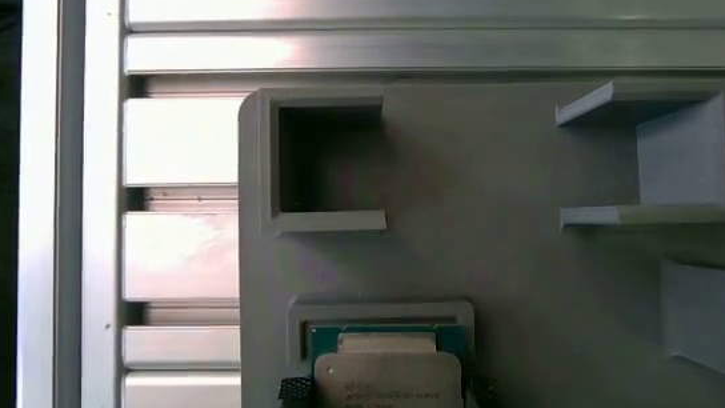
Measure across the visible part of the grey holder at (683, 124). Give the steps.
True size ~ 3.7 cm
Edges: (645, 86), (649, 223)
Size in pixels = sqrt((649 - 645)**2 + (223 - 86)**2) = 137 px
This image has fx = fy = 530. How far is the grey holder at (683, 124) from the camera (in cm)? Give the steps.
Depth = focal length * true size / size in pixels = 530 * 3.7 / 137 = 14.3 cm
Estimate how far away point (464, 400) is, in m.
0.149
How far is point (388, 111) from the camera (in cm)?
17.8
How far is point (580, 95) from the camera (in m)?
0.179
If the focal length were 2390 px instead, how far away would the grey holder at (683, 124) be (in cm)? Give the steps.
Depth = focal length * true size / size in pixels = 2390 * 3.7 / 137 = 64.5 cm
